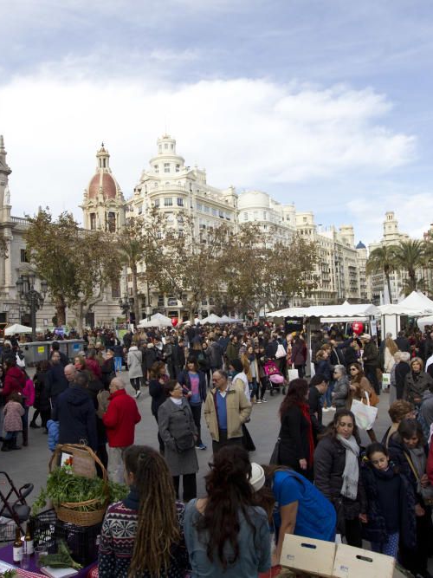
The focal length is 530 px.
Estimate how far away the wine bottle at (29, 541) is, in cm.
380.2
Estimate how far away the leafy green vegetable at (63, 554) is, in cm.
373.2
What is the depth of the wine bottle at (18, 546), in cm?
381.2
